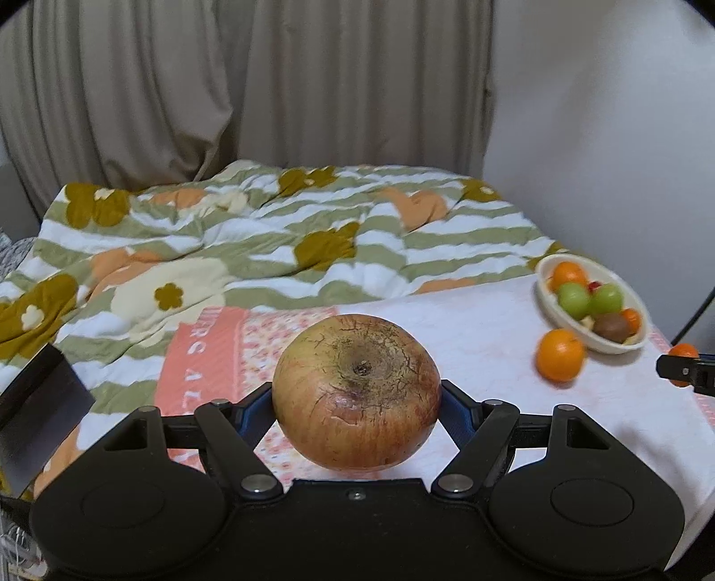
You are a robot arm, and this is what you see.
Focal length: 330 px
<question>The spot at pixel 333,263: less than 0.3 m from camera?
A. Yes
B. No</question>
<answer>B</answer>
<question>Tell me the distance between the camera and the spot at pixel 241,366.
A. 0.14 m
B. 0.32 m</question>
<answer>B</answer>
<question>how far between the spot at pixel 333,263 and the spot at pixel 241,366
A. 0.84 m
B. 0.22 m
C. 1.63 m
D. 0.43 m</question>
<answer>D</answer>
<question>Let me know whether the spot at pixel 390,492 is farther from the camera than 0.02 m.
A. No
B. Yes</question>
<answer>B</answer>
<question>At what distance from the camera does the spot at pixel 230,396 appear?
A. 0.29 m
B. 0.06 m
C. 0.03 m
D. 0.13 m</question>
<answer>A</answer>
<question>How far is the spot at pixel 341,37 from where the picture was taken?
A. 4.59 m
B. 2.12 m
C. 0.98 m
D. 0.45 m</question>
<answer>C</answer>
